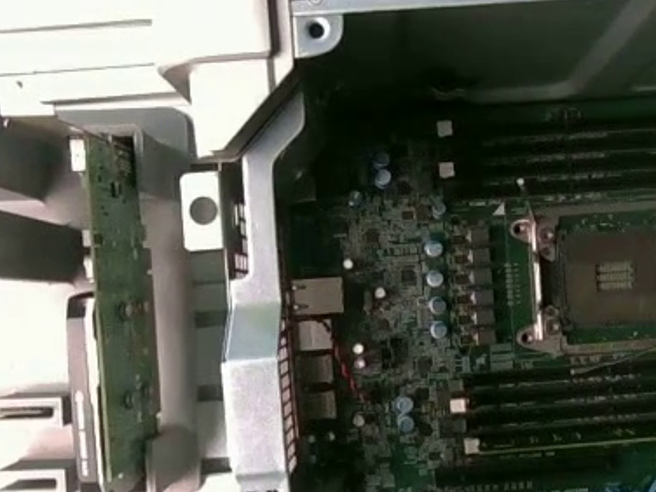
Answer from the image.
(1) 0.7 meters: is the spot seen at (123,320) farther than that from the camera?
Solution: No.
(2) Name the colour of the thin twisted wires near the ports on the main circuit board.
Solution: Red and black
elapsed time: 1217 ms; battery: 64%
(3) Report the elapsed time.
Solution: 1217 ms
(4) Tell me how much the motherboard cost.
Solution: I can't tell its price from the photo.
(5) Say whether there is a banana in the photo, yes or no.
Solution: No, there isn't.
